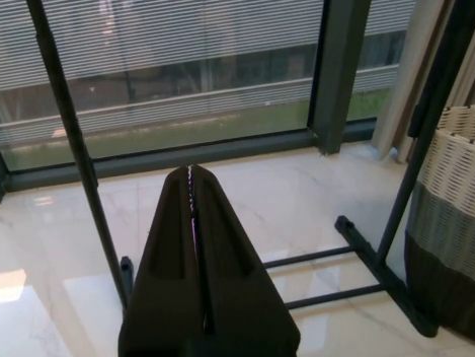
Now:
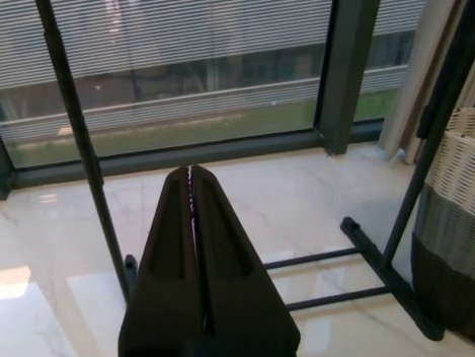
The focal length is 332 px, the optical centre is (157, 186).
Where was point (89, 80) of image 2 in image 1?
[83, 82]
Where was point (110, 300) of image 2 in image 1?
[107, 302]
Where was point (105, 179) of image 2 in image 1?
[100, 180]
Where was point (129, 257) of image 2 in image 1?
[124, 258]
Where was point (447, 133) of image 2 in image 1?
[437, 132]
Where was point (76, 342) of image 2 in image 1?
[72, 345]
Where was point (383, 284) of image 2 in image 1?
[377, 282]
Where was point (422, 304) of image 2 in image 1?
[416, 301]
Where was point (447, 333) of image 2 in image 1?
[440, 329]
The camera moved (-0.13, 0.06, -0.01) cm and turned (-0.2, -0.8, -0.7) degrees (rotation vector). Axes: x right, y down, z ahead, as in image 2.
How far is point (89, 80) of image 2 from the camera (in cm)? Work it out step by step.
Same point in image 1: (83, 82)
Lens distortion: small
Without the rotation = (83, 82) rotated by (0.2, 0.8, 0.7) degrees = (89, 80)
Parallax in x = 89 - 89 = 0 px, too small to triangulate
Estimated depth ≈ 138.0 cm
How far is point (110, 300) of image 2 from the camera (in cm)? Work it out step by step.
Same point in image 1: (107, 302)
Lens distortion: small
Without the rotation = (107, 302) rotated by (0.2, 0.8, 0.7) degrees = (110, 300)
Parallax in x = 110 - 110 = 0 px, too small to triangulate
Estimated depth ≈ 99.1 cm
